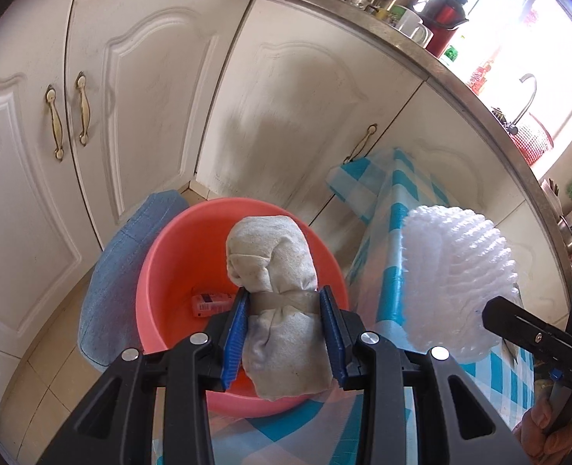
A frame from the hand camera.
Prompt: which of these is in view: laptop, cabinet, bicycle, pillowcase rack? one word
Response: Cabinet

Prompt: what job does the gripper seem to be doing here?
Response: It seems to be moving a wrapped item into or out of a container.

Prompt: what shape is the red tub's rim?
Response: The rim is round.

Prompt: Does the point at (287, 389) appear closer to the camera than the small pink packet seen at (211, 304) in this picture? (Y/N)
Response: Y

